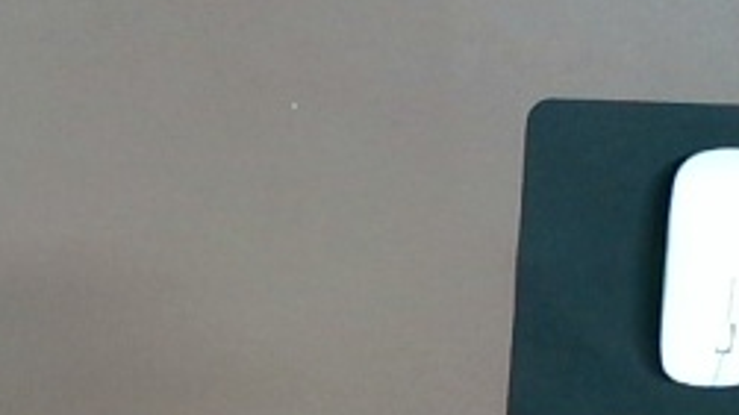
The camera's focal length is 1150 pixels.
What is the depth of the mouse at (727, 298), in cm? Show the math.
True size ~ 11.1 cm
Opposite edges: (721, 385), (738, 148)
Size in the image = sqrt((738 - 721)**2 + (385 - 148)**2) = 238 px
Depth = focal length * true size / size in the image = 1150 * 11.1 / 238 = 53.6 cm
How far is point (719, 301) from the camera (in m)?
0.525
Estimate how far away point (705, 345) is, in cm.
53.2
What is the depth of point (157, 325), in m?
0.555
